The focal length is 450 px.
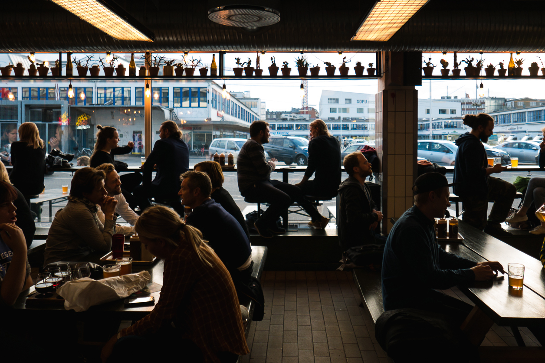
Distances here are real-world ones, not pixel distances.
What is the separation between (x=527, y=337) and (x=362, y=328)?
4.11 ft

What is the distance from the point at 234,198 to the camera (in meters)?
6.41

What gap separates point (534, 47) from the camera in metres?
4.89

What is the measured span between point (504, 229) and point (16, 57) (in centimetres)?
704

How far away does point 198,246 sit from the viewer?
6.74ft

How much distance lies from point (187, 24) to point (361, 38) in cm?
192

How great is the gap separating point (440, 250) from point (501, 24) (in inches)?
131

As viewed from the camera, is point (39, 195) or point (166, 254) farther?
point (39, 195)

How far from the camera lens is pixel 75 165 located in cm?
658

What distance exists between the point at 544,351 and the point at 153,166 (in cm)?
431

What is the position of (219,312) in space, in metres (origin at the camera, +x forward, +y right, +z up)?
(2.01, -0.24, -0.59)

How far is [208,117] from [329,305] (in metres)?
3.72

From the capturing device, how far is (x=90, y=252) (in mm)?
3065

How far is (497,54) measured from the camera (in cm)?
649

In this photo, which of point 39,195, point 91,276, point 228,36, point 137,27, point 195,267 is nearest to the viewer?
point 195,267

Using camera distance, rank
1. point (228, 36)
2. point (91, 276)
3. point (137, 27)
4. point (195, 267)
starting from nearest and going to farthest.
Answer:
1. point (195, 267)
2. point (91, 276)
3. point (137, 27)
4. point (228, 36)

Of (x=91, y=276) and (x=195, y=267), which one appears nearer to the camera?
(x=195, y=267)

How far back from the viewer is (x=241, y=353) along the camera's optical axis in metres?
2.09

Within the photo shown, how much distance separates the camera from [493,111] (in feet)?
22.8

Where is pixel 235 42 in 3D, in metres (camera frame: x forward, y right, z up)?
(5.02, -0.41, 1.56)

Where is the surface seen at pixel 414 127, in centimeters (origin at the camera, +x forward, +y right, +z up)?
(621, 201, 77)

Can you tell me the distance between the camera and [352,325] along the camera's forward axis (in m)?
3.66

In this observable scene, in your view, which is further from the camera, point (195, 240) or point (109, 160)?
point (109, 160)
